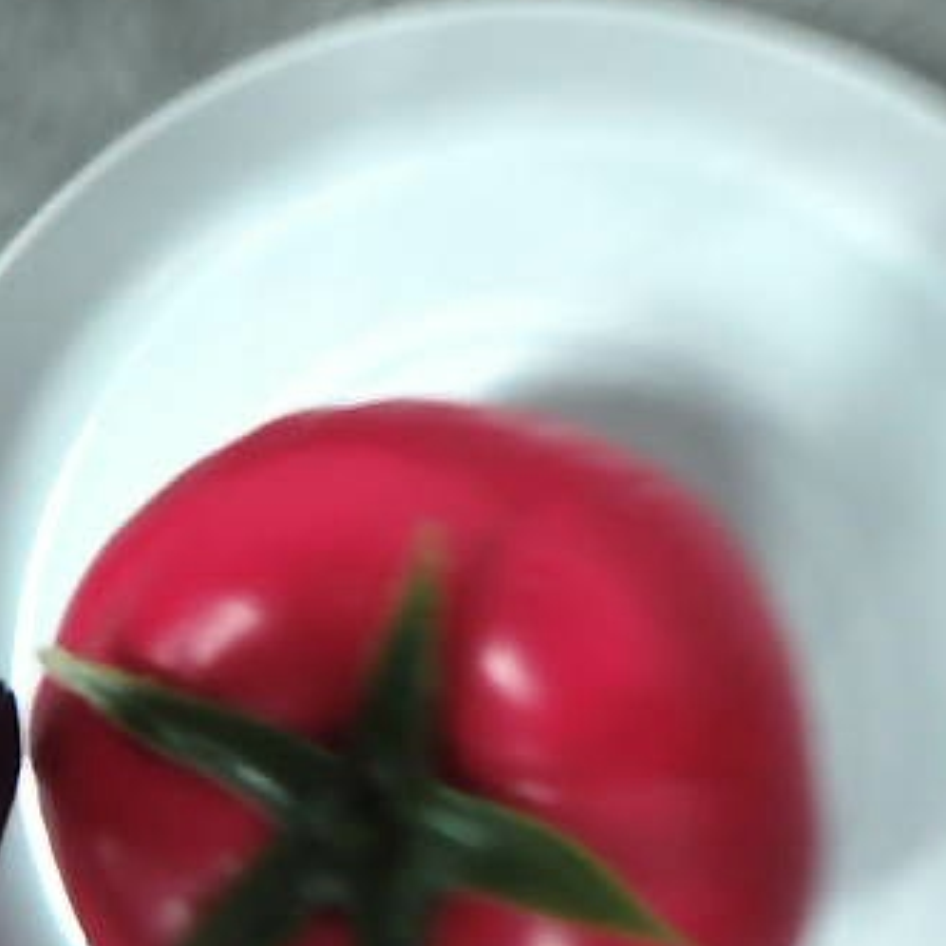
Prompt: With depth held fixed, what translation aligns the gripper with the glossy red tomato? [millimeters] Leave out the unit. Positive means left and up.
Response: (-10, 10)

Prompt: Moving forward 200 millimetres along where it's aimed, does the hand stay short of the white plate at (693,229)? Reply YES or NO.
Response: NO

Prompt: I need to center on the white plate. Shift left or right?
Response: right

